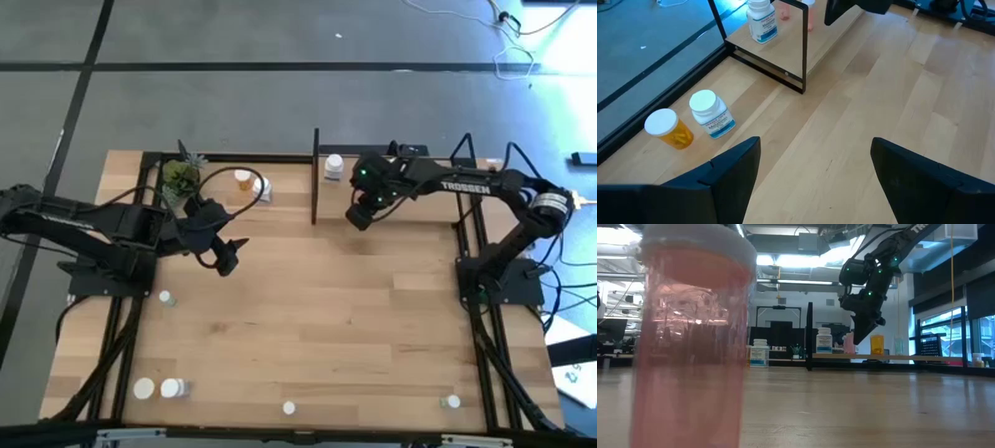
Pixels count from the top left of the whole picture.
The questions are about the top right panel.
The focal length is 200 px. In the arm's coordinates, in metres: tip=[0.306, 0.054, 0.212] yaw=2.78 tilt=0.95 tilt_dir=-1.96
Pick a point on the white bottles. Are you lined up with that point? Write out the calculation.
White bottles: at (762, 21)
Going straight down, the gripper lands at: (800, 213)
Offset right in the image ≈ -0.072 m
Offset up in the image ≈ 0.307 m
Image right, in the arm's axes = (cos(yaw), sin(yaw)) = (cos(2.78), sin(2.78)) = (-0.935, 0.354)
Image up, in the arm's axes = (-sin(yaw), cos(yaw)) = (-0.354, -0.935)
Move = offset right × image right + offset up × image up = -0.072 × (-0.935, 0.354) + 0.307 × (-0.354, -0.935) = (-0.041, -0.313) m
Target = tip + move = (0.306, 0.054) + (-0.041, -0.313) = (0.265, -0.259) m
Distance to move = √((-0.041)² + (-0.313)²) = 0.316 m
Lined up (within 0.02 m)? 0.316 ≥ 0.02, so no
